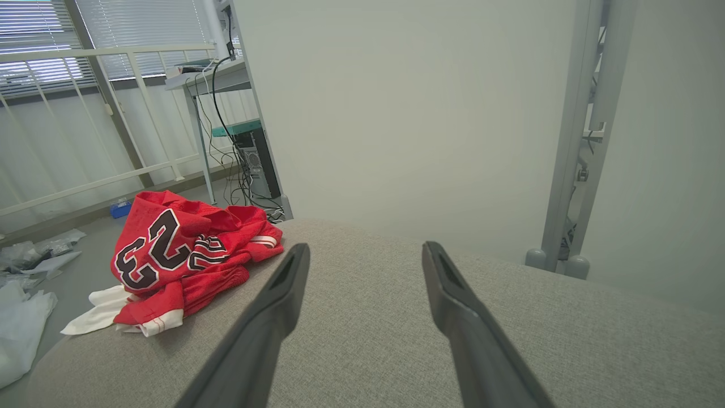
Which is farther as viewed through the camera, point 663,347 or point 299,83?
point 299,83

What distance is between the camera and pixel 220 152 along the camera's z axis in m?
2.654

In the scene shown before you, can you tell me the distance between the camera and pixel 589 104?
0.457m

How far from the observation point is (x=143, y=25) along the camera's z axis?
211.9 centimetres

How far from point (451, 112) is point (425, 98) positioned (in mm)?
72

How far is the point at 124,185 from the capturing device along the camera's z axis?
2425 mm

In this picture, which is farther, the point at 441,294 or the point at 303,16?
the point at 303,16

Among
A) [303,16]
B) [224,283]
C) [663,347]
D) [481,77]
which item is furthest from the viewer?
[303,16]

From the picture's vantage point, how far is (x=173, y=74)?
1.543 metres

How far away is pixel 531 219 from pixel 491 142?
183 mm

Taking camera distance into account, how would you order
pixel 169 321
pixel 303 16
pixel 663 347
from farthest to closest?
pixel 303 16 > pixel 169 321 > pixel 663 347

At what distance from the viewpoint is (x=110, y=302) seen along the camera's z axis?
15.14 inches

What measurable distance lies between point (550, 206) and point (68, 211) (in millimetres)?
3207

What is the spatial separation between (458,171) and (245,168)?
1.628 metres

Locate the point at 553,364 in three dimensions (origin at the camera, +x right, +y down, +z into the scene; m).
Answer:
(0.156, 0.114, 0.221)

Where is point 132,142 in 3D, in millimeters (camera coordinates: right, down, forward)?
(-1976, -702, 2351)

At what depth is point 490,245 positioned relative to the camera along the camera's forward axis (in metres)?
0.676

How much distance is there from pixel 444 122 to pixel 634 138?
33.2 centimetres

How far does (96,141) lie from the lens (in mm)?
2205

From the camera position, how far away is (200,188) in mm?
2477

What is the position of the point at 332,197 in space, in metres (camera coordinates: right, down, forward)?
(-0.107, -0.097, 1.004)

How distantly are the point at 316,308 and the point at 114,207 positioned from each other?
113.67 inches

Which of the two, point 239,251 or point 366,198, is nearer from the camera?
point 239,251
